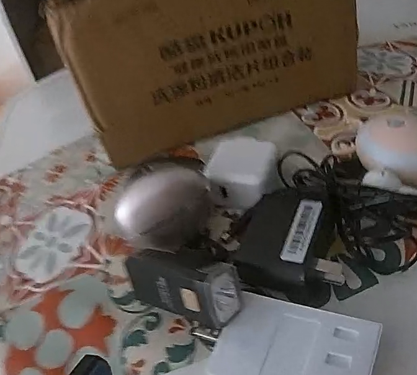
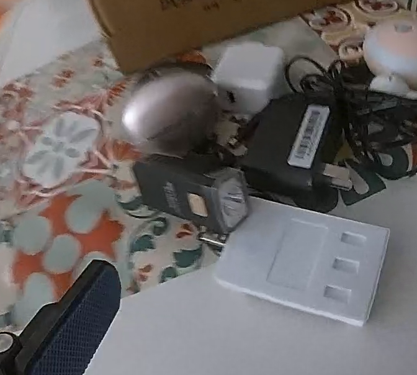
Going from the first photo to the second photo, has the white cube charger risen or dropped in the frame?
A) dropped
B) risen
B) risen
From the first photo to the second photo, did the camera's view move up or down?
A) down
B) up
A) down
